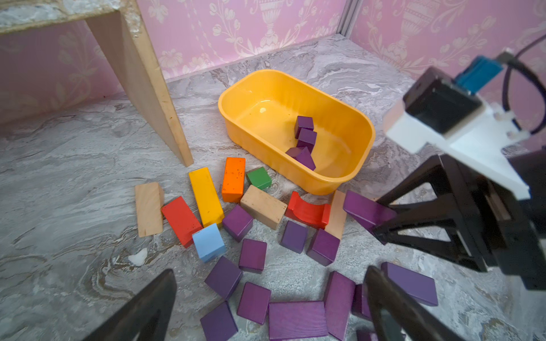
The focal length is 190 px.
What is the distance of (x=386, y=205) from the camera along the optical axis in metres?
0.215

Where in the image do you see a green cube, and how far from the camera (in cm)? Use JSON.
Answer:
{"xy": [259, 177], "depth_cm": 30.0}

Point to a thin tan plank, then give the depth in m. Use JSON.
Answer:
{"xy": [337, 212], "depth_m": 0.281}

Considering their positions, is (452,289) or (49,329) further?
(452,289)

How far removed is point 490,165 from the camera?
123 millimetres

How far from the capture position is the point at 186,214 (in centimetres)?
25.7

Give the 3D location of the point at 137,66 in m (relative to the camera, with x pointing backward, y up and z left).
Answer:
(-0.197, 0.097, 0.137)

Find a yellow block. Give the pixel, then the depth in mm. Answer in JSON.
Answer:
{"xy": [205, 196], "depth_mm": 274}

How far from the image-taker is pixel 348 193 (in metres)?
0.217

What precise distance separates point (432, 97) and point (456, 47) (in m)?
0.592

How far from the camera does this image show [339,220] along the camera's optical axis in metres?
0.275

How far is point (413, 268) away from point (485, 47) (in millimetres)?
547

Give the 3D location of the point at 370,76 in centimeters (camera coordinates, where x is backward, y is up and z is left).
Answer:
(-52.6, 23.4, -27.5)

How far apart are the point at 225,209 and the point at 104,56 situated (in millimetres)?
367

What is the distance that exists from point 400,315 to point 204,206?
0.791 ft

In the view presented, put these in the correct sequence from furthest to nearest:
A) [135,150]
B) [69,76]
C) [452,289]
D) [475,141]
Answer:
[69,76] > [135,150] > [452,289] > [475,141]

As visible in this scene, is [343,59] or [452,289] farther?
[343,59]

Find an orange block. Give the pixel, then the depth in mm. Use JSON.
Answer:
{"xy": [233, 183], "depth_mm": 273}

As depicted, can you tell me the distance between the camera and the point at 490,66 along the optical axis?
110mm

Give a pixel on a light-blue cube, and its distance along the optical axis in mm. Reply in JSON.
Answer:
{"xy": [208, 241], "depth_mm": 228}

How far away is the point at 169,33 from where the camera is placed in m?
0.400

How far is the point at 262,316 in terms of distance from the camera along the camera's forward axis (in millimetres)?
195

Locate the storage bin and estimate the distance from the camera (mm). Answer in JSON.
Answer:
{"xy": [236, 97], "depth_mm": 348}
